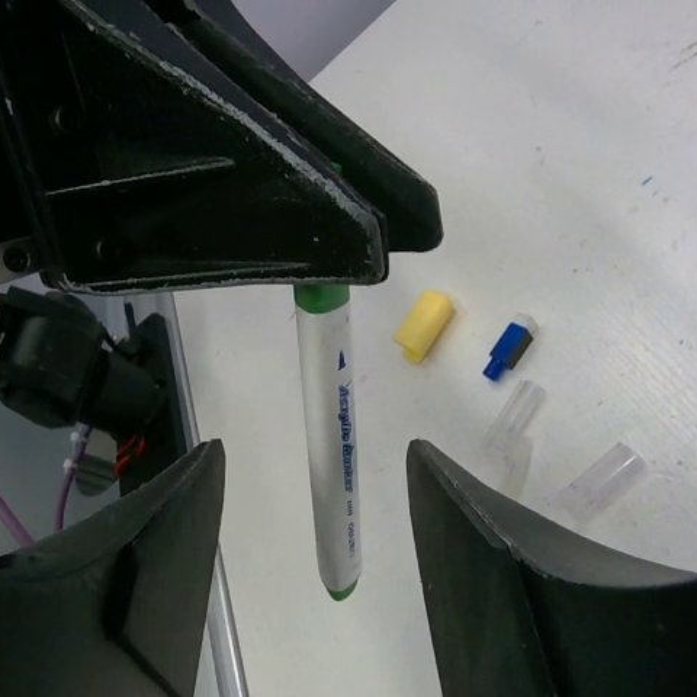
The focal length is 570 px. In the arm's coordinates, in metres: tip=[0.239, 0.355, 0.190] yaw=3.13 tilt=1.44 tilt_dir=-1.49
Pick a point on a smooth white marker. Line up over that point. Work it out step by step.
Smooth white marker: pixel (323, 305)
Going straight down, the gripper lands at: (534, 548)
Offset right in the picture ≈ 0.026 m (measured in the arm's xy plane; from this camera angle, the point appears left of the landing spot)
Offset up in the picture ≈ 0.009 m
Picture right, in the arm's axes = (cos(yaw), sin(yaw)) = (cos(3.13), sin(3.13)) = (-1.000, 0.012)
Picture up, in the arm's axes = (-sin(yaw), cos(yaw)) = (-0.012, -1.000)
Move = offset right × picture right + offset up × picture up = 0.026 × (-1.000, 0.012) + 0.009 × (-0.012, -1.000) = (-0.026, -0.009) m
Target = tip + move = (0.239, 0.355) + (-0.026, -0.009) = (0.213, 0.346) m
Length of the move = √((-0.026)² + (-0.009)²) = 0.028 m
Lined up before the move (within 0.02 m)? 0.028 ≥ 0.02, so no
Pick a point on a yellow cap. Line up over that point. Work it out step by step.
Yellow cap: pixel (431, 311)
Going straight down, the gripper lands at: (534, 548)
Offset right in the picture ≈ -0.030 m
Offset up in the picture ≈ 0.142 m
Picture right, in the arm's axes = (cos(yaw), sin(yaw)) = (cos(3.13), sin(3.13)) = (-1.000, 0.012)
Picture up, in the arm's axes = (-sin(yaw), cos(yaw)) = (-0.012, -1.000)
Move = offset right × picture right + offset up × picture up = -0.030 × (-1.000, 0.012) + 0.142 × (-0.012, -1.000) = (0.028, -0.142) m
Target = tip + move = (0.239, 0.355) + (0.028, -0.142) = (0.267, 0.213) m
Length of the move = √(0.028² + (-0.142)²) = 0.145 m
Lined up before the move (within 0.02 m)? 0.145 ≥ 0.02, so no
